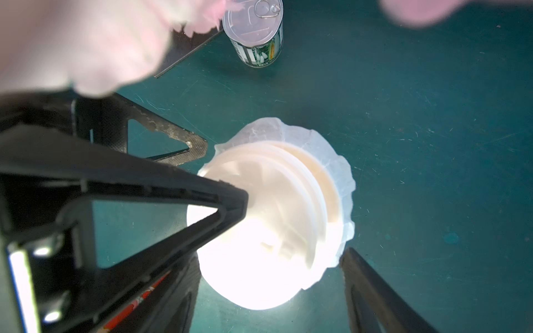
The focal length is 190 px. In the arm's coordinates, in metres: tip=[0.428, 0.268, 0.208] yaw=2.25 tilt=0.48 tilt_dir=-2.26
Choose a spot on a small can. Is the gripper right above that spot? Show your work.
Small can: at (252, 25)
Spot straight below the gripper: (280, 196)
Gap right in the image ≈ -0.033 m
Gap up in the image ≈ 0.206 m
Image right, in the arm's axes = (cos(yaw), sin(yaw)) = (cos(2.25), sin(2.25)) = (-0.628, 0.778)
Image up, in the arm's axes = (-sin(yaw), cos(yaw)) = (-0.778, -0.628)
Move = gap right × image right + gap up × image up = -0.033 × (-0.628, 0.778) + 0.206 × (-0.778, -0.628) = (-0.140, -0.155) m
Target = tip + move = (0.428, 0.268) + (-0.140, -0.155) = (0.288, 0.113) m
Length of the move = √((-0.140)² + (-0.155)²) = 0.209 m
Lined up (within 0.02 m)? 0.209 ≥ 0.02, so no
